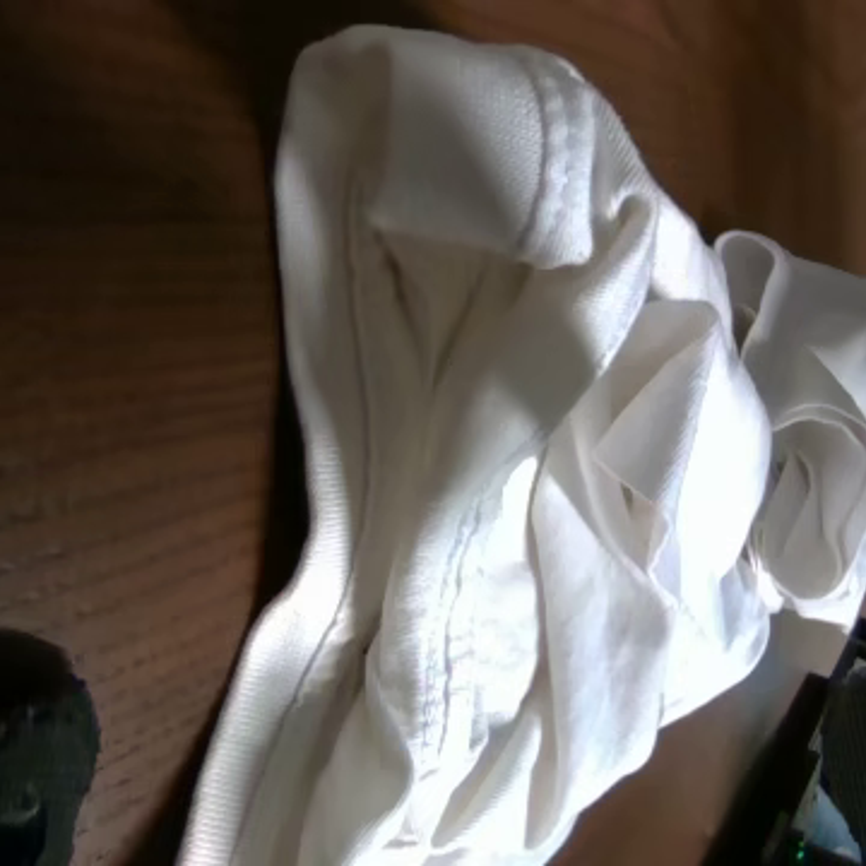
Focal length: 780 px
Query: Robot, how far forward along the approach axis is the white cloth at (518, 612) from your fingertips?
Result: 1.8 inches
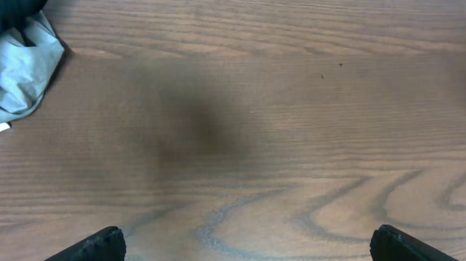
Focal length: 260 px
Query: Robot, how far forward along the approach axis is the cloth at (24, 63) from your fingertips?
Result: 7.3 inches
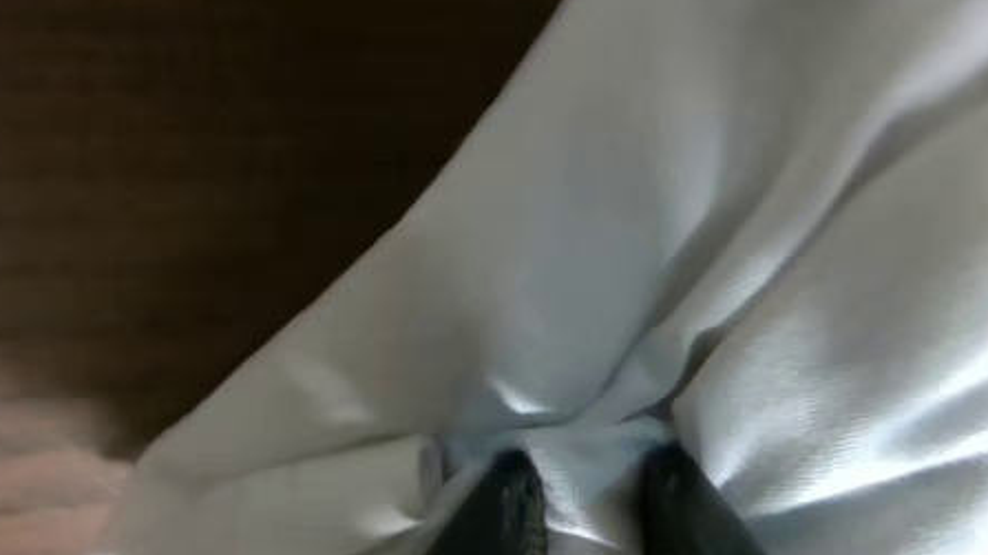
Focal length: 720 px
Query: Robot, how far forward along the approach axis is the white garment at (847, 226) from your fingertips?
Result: 0.6 inches
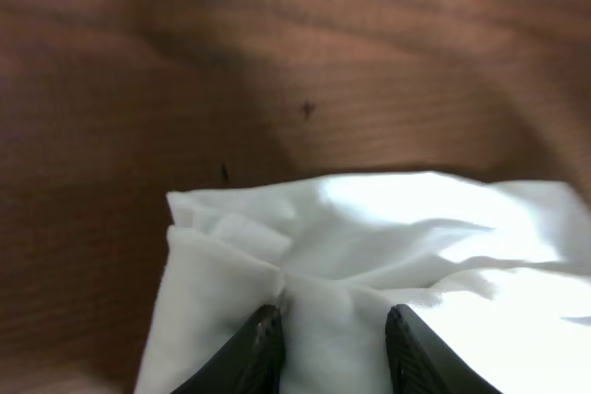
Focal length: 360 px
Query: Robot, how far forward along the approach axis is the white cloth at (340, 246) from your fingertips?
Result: 1.3 inches
